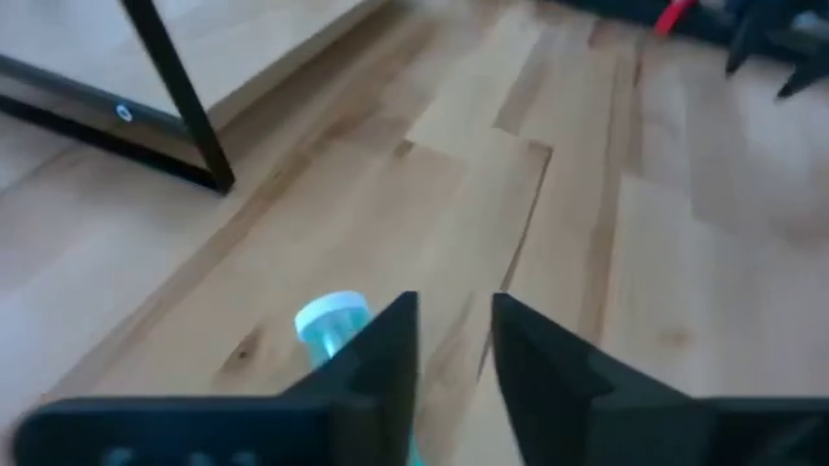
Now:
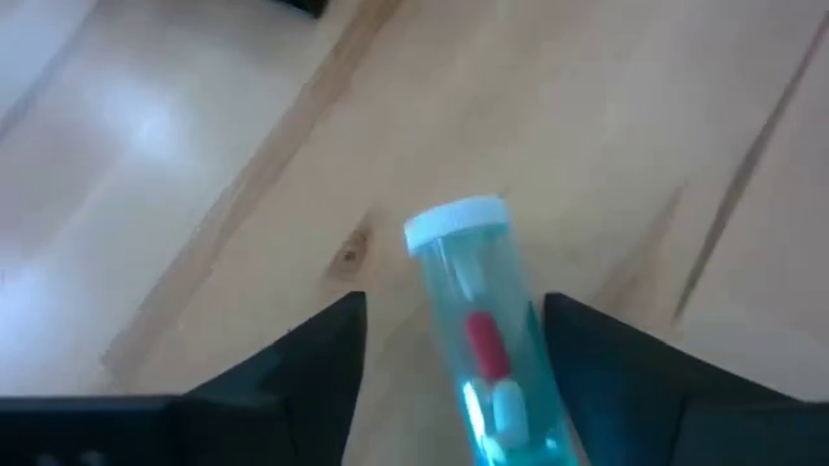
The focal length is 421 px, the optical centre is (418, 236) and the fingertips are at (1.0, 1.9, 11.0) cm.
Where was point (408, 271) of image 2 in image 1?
[292, 357]
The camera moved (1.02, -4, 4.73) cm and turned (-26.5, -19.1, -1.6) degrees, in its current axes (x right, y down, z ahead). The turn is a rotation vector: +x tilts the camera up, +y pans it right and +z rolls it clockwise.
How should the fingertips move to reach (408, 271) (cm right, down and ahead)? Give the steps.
In image 1: (292, 357)
Lens distortion: small
Without the rotation = (292, 357) rotated by (26.5, 19.1, 1.6) degrees = (439, 154)
Parallax in y = 154 - 271 = -117 px
Pixels from centre = 154 - 236 = -82 px
Depth = (focal length * move down - pixels from centre * move ahead) / parallax = (421 * (-4) - (-82) * 4.73) / (-117) = (-1684 - (-387.86)) / (-117) = -1296.14 / (-117) = 11.1 cm
Right of the camera = (x - centre x) * depth / focal length = (408 - 418) * 11.1 / 421 = -0.3 cm
Down from the camera = (y - centre y) * depth / focal length = (271 - 236) * 11.1 / 421 = 0.9 cm
Offset = (right, down, depth) - fingertips = (-0.3, 0.9, 11.1) - (1.0, 1.9, 11.0) = (-1.3, -1.0, 0.1) cm
Would the fingertips close on that exact spot? yes
